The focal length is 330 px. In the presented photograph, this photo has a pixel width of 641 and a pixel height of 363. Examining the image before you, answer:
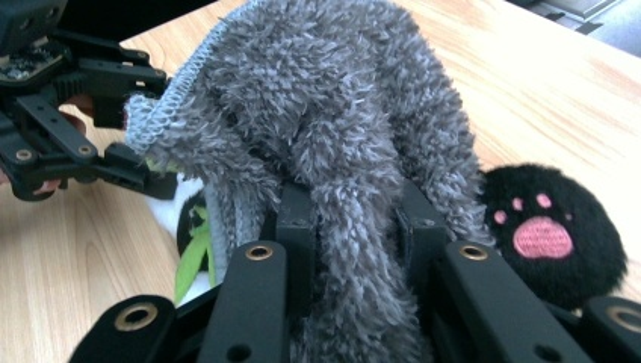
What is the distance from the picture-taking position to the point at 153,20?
1.535 feet

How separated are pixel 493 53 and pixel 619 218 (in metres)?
0.184

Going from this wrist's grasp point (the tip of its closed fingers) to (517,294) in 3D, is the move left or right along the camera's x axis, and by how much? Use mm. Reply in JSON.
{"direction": "right", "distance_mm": 27}

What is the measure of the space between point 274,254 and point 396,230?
31mm

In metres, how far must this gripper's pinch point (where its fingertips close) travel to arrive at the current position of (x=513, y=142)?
0.206

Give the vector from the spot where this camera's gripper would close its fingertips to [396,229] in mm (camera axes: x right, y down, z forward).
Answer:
(10, 5, -30)

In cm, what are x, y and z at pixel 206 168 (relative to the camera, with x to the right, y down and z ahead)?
(-3.0, -0.3, 8.5)

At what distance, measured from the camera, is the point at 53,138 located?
0.518 ft

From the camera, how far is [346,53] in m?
0.088

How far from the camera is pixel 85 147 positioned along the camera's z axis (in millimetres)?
159

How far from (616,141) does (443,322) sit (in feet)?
0.892

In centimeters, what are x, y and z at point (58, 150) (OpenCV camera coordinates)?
(-12.7, -1.5, 15.8)

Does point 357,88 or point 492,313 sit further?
point 357,88

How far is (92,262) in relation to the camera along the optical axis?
237mm

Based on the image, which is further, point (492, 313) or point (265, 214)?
point (265, 214)

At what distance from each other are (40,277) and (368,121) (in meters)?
0.275

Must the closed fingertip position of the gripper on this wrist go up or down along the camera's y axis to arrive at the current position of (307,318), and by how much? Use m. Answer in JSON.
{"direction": "down", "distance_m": 0.027}

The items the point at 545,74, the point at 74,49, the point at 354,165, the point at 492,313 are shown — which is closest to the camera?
the point at 492,313

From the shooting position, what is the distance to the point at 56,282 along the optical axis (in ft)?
0.760

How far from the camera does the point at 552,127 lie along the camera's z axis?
26.0 centimetres

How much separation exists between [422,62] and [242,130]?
0.196ft

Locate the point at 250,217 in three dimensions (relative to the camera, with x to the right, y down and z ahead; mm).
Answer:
(-20, 10, 96)

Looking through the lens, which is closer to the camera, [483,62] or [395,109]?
[395,109]

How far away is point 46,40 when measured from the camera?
189 mm

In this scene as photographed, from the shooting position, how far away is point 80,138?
16.1 centimetres

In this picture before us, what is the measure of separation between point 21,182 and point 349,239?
158 millimetres

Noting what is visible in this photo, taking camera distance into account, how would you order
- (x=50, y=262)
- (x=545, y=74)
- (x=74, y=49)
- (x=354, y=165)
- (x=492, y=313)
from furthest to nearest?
(x=545, y=74) > (x=50, y=262) > (x=74, y=49) > (x=354, y=165) > (x=492, y=313)
